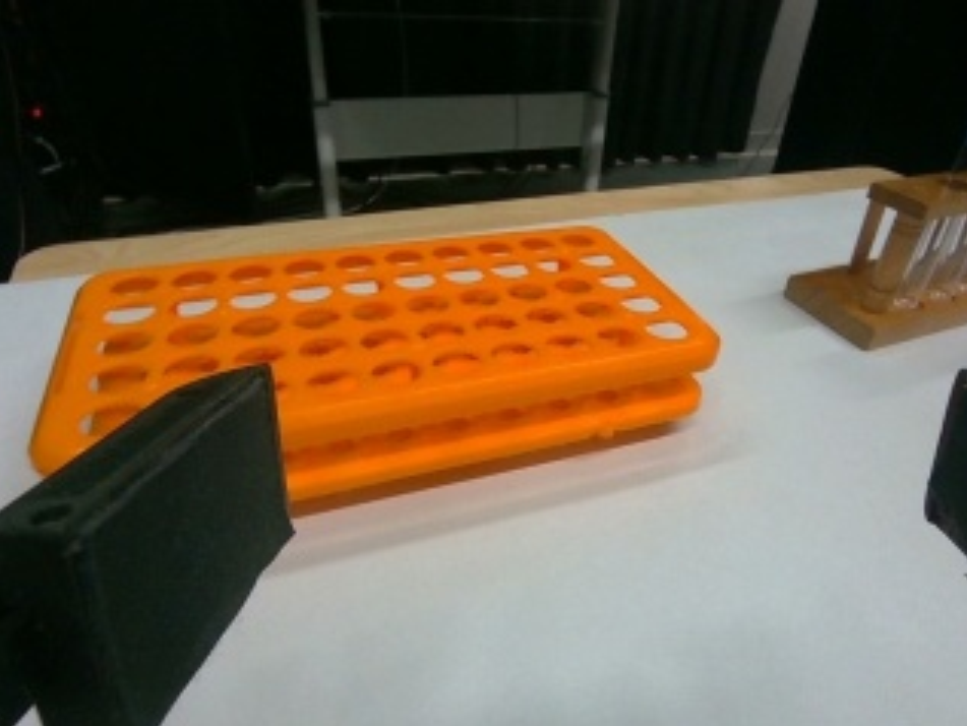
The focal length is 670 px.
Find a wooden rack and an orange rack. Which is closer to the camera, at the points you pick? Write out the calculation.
Wooden rack: pixel (846, 294), depth: about 39.1 cm
Orange rack: pixel (468, 349), depth: about 25.4 cm
Comparison: 25.4 < 39.1
Closer: orange rack
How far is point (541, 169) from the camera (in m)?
2.424
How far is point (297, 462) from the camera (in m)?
0.230
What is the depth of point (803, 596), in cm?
22.9
